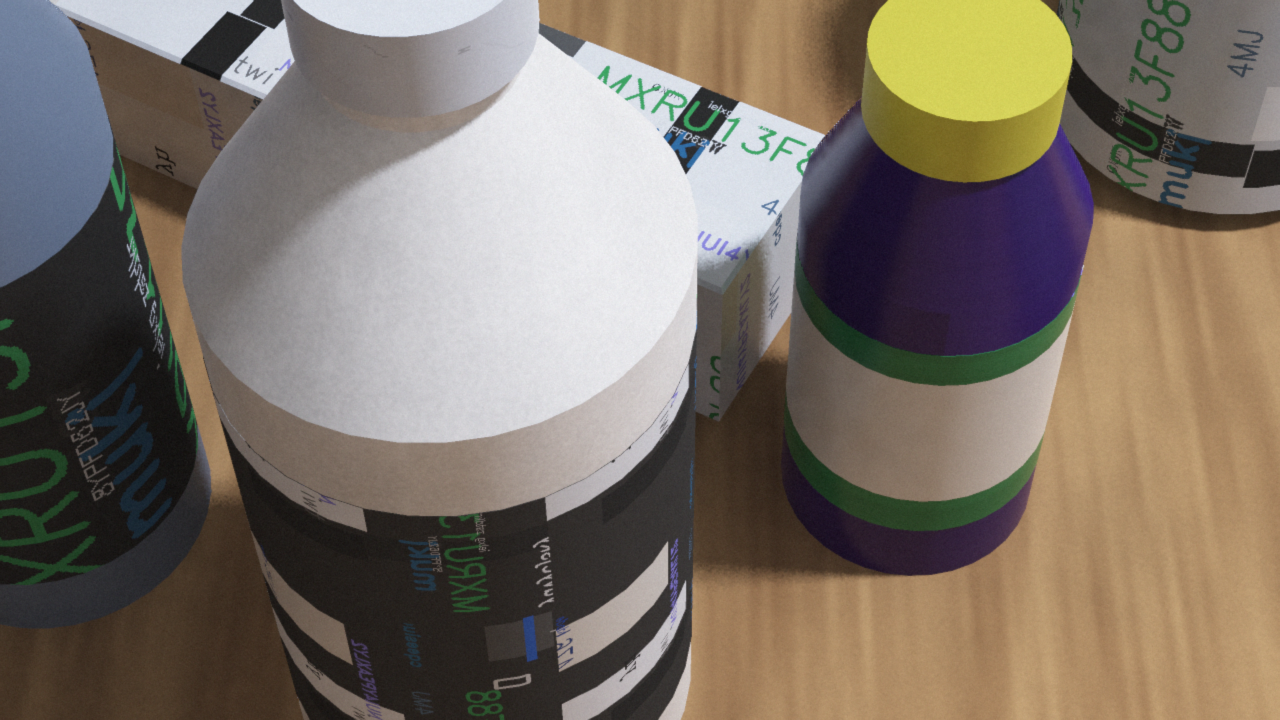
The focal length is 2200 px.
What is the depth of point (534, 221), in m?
0.269
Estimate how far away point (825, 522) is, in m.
0.395
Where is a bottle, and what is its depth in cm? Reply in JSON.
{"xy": [934, 287], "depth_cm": 33.5}
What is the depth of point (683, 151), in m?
0.406
